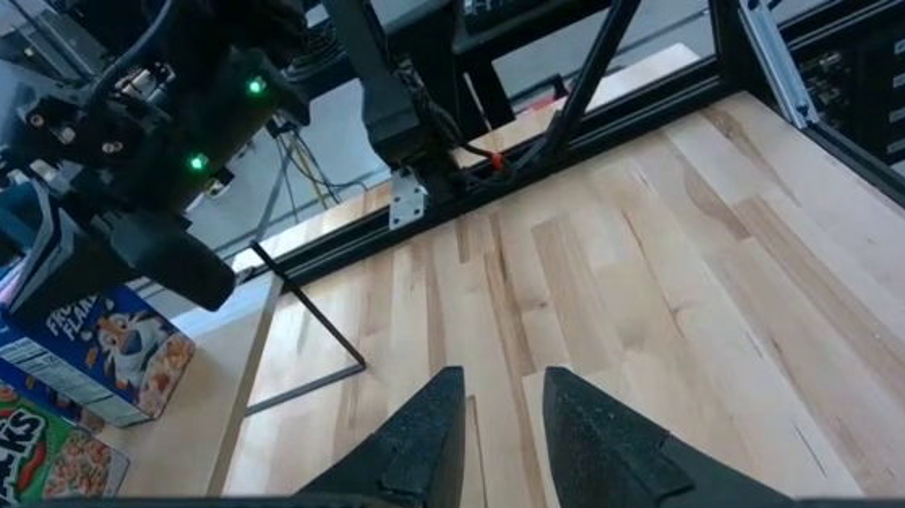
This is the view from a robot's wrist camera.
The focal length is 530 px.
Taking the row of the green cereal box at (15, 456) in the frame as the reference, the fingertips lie above it.
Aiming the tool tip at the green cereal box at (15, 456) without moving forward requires 260 mm left and 130 mm down.
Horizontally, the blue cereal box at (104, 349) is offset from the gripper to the left.
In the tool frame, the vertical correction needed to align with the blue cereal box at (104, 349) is 100 mm down.
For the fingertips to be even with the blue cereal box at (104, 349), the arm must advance 226 mm.
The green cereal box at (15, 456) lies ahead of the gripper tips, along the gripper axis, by 148 mm.
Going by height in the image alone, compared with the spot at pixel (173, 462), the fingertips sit higher.
